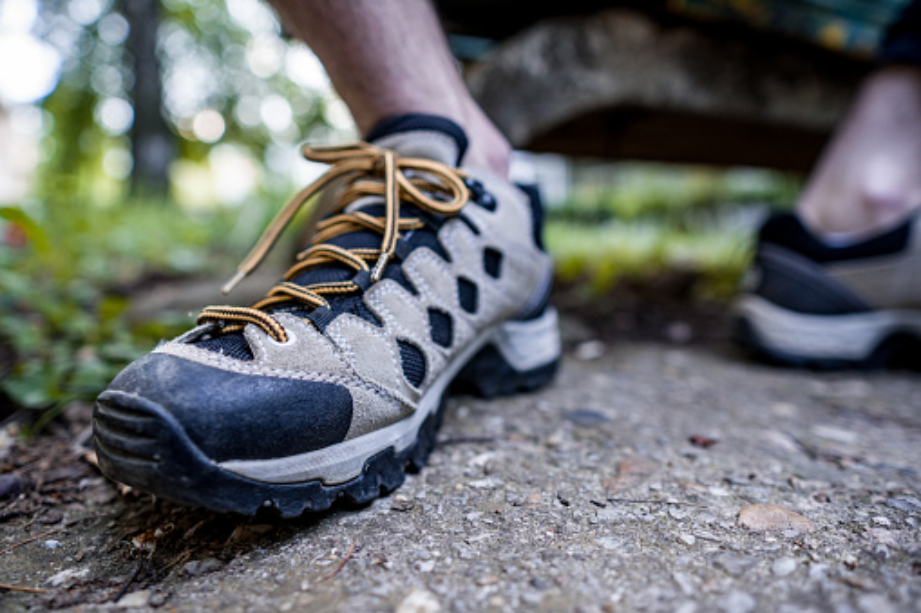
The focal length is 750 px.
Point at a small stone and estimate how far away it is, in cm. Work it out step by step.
Pixel: (773, 519)
Edges: (739, 514), (815, 525)
Size in the image = sqrt((815 - 739)^2 + (525 - 514)^2) = 77 px
Real size: about 3.4 cm
Depth = focal length * real size / size in the image = 750 * 3.4 / 77 = 33.1 cm
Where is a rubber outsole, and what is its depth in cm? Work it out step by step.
Pixel: (221, 490)
Edges: (105, 472), (550, 378)
Size in the image = sqrt((550 - 105)^2 + (472 - 378)^2) = 455 px
Real size: about 18.0 cm
Depth = focal length * real size / size in the image = 750 * 18.0 / 455 = 29.7 cm
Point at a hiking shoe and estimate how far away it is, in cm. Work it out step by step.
Pixel: (344, 339)
Edges: (138, 487), (532, 194)
Size in the image = sqrt((532 - 138)^2 + (487 - 194)^2) = 491 px
Real size: about 24.0 cm
Depth = focal length * real size / size in the image = 750 * 24.0 / 491 = 36.7 cm
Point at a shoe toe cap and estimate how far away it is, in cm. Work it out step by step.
Pixel: (227, 409)
Edges: (102, 395), (350, 424)
Size in the image = sqrt((350 - 102)^2 + (424 - 395)^2) = 250 px
Real size: about 10.2 cm
Depth = focal length * real size / size in the image = 750 * 10.2 / 250 = 30.6 cm
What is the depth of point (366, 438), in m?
0.349
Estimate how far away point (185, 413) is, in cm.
29.4
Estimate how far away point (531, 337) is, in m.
0.493
